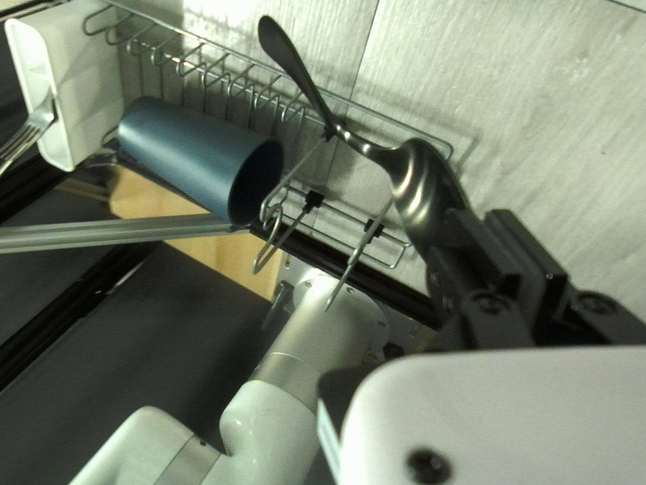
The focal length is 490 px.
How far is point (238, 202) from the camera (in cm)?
47.0
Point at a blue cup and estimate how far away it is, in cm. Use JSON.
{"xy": [211, 157], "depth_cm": 42.4}
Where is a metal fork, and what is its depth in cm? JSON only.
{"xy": [41, 118], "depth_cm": 45.7}
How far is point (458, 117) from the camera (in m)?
0.39
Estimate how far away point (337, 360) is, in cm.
50.9
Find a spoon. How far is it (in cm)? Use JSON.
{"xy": [433, 194], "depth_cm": 16.0}
